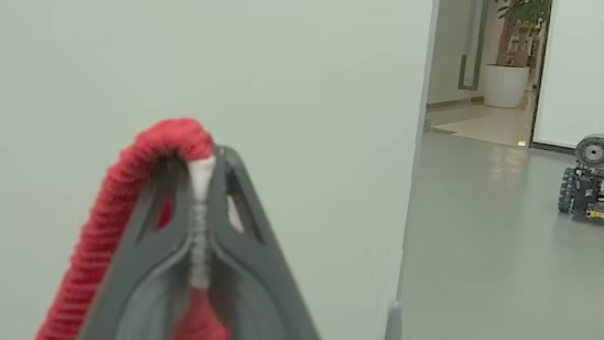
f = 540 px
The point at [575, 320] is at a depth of 1776 mm.
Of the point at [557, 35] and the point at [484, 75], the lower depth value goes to the point at [557, 35].
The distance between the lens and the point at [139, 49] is 602 mm.
